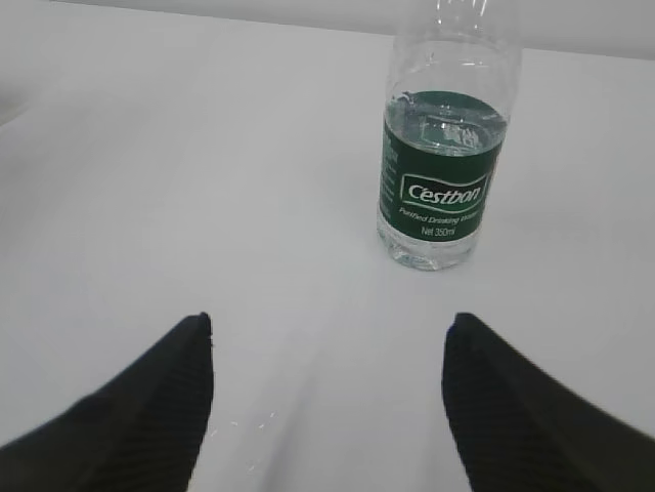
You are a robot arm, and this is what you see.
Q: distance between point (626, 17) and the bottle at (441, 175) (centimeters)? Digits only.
37.2
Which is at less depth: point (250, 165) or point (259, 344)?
point (259, 344)
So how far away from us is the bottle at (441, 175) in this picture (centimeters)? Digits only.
23.2
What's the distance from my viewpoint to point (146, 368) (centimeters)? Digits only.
9.1
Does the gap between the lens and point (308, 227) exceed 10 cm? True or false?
true
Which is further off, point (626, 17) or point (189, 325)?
point (626, 17)
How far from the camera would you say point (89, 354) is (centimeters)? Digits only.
24.6
